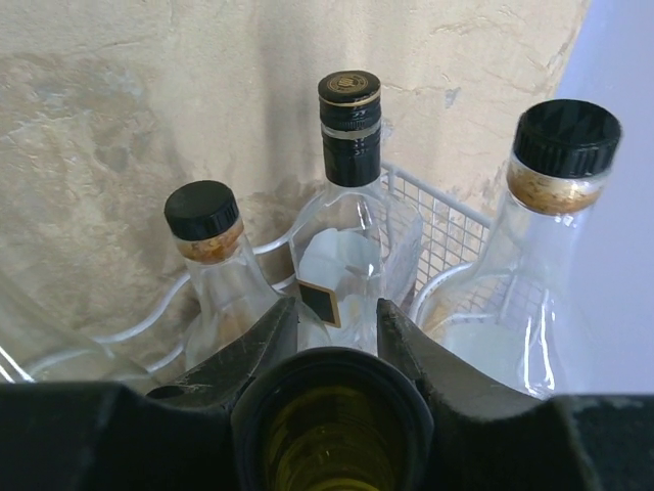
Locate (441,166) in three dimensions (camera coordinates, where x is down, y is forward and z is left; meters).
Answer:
(-0.068, 0.381, -0.099)

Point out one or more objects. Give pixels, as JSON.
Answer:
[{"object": "wine rack", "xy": [452, 230]}]

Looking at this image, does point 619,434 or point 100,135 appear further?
point 100,135

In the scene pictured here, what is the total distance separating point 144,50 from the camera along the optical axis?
7.42 inches

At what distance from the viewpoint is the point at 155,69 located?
0.640 ft

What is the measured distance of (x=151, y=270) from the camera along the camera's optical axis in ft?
0.818

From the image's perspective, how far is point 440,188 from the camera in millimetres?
400

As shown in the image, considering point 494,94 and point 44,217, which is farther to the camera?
point 494,94

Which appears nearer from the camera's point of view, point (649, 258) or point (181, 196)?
point (181, 196)

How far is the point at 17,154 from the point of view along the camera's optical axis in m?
0.180

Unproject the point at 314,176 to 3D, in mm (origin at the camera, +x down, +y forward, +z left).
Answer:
(-45, 289, 8)

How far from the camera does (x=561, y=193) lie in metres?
0.129

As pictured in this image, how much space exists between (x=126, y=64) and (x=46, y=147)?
0.155 feet

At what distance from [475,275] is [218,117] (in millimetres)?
146

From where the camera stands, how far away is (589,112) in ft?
0.422

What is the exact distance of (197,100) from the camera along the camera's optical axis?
0.705ft

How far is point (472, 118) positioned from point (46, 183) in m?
0.314
